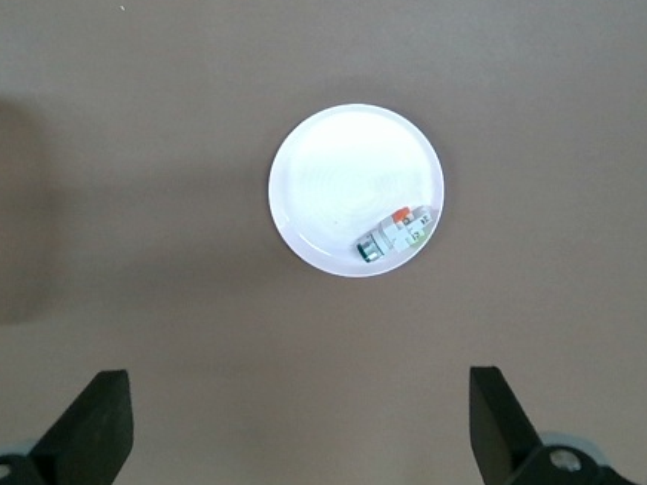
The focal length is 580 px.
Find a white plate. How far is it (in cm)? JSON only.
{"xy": [337, 177], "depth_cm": 61.6}
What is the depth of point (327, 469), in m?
0.669
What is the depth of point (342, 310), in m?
0.641
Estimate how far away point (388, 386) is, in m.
0.652
